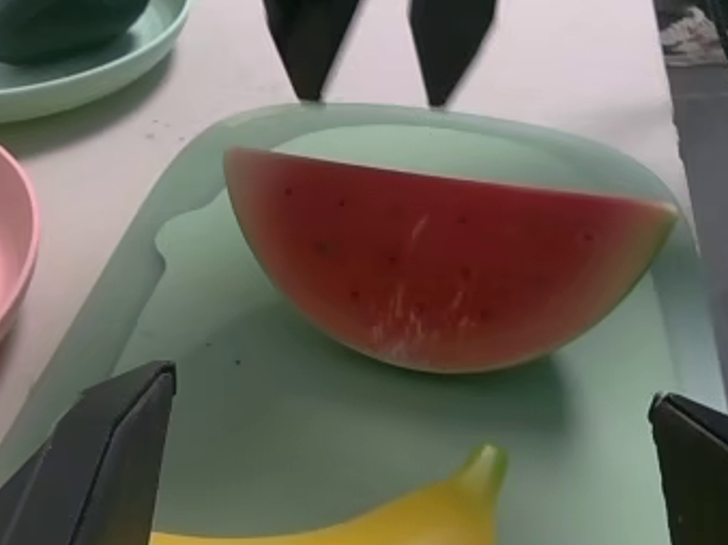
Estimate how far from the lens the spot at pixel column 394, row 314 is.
about 9.5 inches
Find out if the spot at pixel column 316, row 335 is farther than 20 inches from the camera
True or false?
false
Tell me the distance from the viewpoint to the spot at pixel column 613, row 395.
about 10.5 inches
